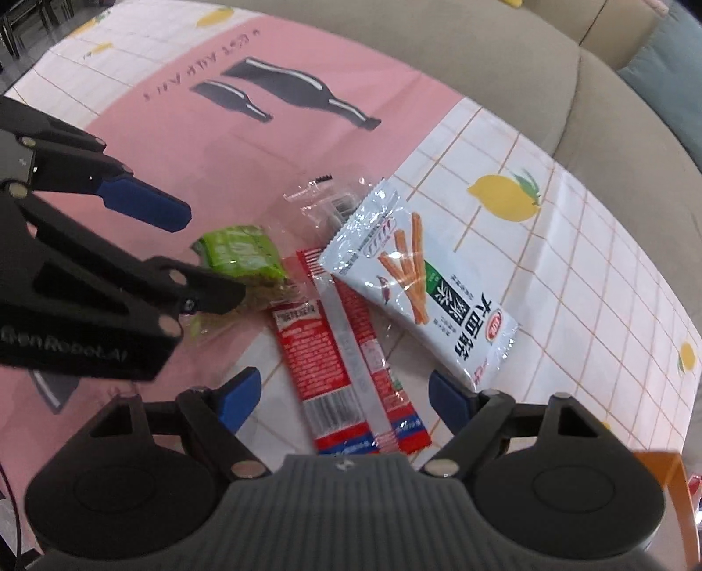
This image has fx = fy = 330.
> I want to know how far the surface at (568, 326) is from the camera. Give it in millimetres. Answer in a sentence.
Relative to the camera, the surface at (568, 326) sits at a depth of 213 mm.
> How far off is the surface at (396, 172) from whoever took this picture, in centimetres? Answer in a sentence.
Relative to the camera, the surface at (396, 172) sits at a depth of 23.3 cm.
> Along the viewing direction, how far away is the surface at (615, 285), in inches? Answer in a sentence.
Looking through the camera, the surface at (615, 285) is about 9.3 in away.
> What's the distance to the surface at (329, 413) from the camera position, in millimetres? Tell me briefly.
The surface at (329, 413) is at a depth of 167 mm.
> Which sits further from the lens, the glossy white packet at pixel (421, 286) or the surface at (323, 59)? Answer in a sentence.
Seen from the camera, of the surface at (323, 59) and the glossy white packet at pixel (421, 286) the further one is the surface at (323, 59).
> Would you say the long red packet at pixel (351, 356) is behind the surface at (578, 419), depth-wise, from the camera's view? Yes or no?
yes
